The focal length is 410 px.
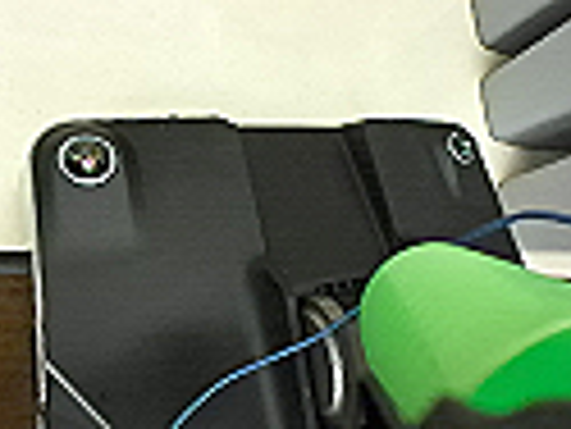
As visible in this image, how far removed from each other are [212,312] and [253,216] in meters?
0.115

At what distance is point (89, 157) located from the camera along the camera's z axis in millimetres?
437

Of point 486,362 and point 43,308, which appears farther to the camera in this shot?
point 43,308

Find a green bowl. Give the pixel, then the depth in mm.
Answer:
(500, 330), 125 mm

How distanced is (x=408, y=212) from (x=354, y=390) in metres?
0.292

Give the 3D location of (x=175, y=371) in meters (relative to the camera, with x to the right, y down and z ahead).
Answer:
(-0.103, 0.149, 0.399)

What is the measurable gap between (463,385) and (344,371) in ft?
0.808

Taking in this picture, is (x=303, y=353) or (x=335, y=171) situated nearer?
(x=303, y=353)

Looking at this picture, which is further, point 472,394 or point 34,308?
point 34,308

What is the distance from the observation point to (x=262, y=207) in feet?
1.721

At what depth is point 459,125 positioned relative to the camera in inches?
26.56

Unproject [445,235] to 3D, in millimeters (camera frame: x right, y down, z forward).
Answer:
(230, 30, 583)

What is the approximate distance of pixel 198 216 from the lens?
0.457 meters

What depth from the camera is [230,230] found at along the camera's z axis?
46.1cm

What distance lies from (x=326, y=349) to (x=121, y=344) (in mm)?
192

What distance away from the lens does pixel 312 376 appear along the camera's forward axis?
1.263 feet

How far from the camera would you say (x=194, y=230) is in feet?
1.477

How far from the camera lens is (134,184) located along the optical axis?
44.8 centimetres
